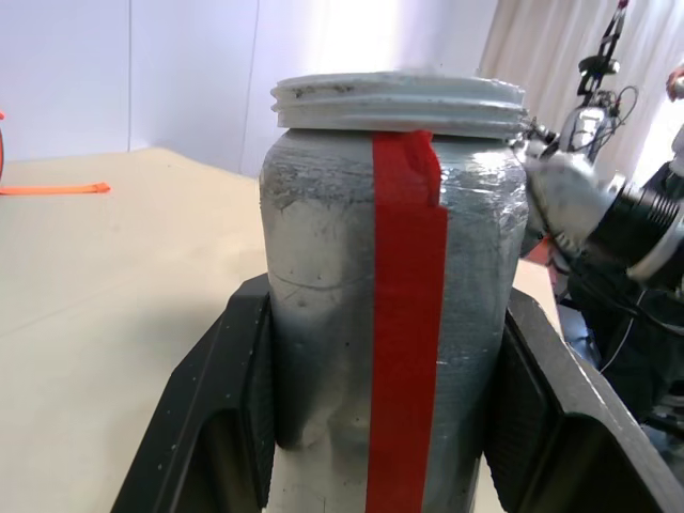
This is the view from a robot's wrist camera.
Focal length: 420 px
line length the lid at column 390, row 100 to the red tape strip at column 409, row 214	0.7 inches
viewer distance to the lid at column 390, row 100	2.4 inches
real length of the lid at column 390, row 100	1.6 inches
